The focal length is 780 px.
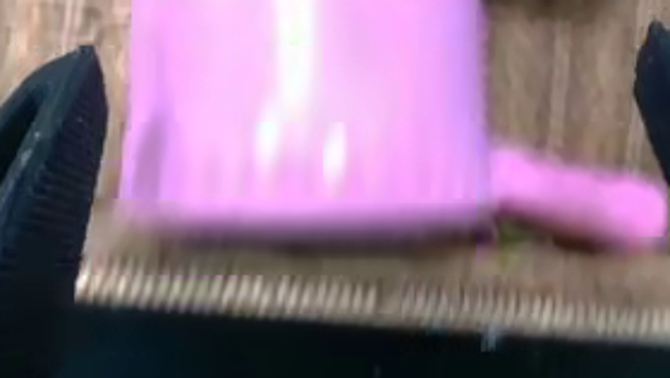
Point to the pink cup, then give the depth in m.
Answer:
(305, 82), 0.146 m

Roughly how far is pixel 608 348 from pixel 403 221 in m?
0.142

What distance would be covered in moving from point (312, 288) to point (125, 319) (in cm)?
8.4

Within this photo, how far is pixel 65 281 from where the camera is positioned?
0.360ft

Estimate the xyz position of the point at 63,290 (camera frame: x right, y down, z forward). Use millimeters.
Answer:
(-38, 14, 108)

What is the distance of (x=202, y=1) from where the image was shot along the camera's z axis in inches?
5.85

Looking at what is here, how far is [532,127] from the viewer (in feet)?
0.792

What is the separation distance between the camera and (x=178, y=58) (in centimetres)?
15.3

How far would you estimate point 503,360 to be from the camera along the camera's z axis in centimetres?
25.6

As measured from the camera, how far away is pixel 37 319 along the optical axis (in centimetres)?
9.9

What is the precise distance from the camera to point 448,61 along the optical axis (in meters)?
0.157

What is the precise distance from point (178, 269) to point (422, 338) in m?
0.106

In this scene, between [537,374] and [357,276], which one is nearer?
[357,276]

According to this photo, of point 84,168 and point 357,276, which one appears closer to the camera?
point 84,168

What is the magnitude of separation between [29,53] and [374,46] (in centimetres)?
11.4

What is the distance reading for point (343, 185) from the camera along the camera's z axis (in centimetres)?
14.7

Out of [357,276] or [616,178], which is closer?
[357,276]

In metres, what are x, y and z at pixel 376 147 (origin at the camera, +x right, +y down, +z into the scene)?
(0.008, -0.008, 0.149)
